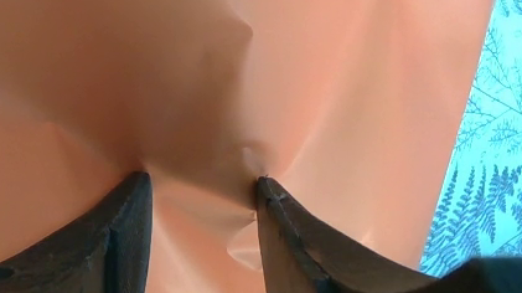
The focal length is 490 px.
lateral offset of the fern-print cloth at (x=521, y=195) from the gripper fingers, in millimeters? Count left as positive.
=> -211
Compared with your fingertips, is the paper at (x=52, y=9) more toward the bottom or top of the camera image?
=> top
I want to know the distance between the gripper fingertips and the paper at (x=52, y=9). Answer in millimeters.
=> 66
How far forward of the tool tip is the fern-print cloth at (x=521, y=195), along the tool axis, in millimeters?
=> 89
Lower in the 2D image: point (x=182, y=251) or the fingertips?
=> point (x=182, y=251)
